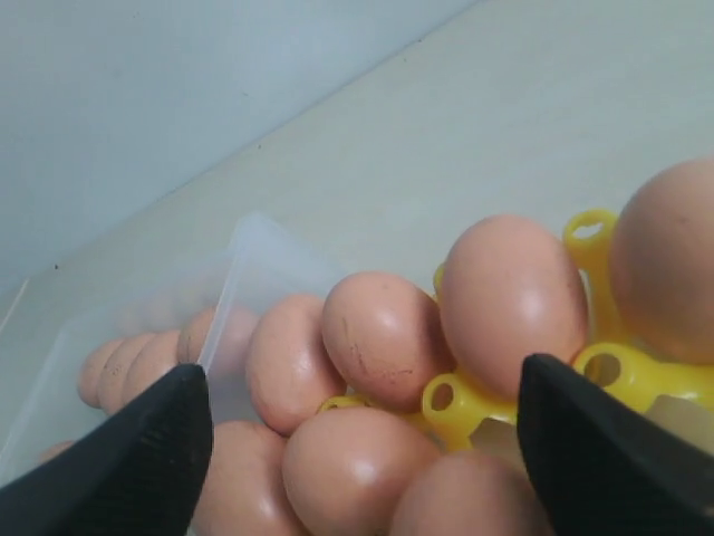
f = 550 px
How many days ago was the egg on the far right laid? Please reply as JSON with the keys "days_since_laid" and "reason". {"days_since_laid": null, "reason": "The photo can't show when the egg was laid."}
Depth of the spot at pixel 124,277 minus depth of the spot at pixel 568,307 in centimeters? Looks like 41.6 centimeters.
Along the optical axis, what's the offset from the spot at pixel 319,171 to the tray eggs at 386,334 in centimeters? Around -22.1 centimeters, I think.
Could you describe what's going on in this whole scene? Two dark gripper fingers reach in from the bottom edge over a group of brown eggs. Some eggs sit on a yellow plastic holder with round holes, while others are in a translucent plastic container on the left. Behind them is a plain, pale surface.
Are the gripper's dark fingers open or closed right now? Open, with the fingers spread apart.
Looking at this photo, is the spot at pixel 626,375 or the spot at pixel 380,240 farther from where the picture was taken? My answer is the spot at pixel 380,240.
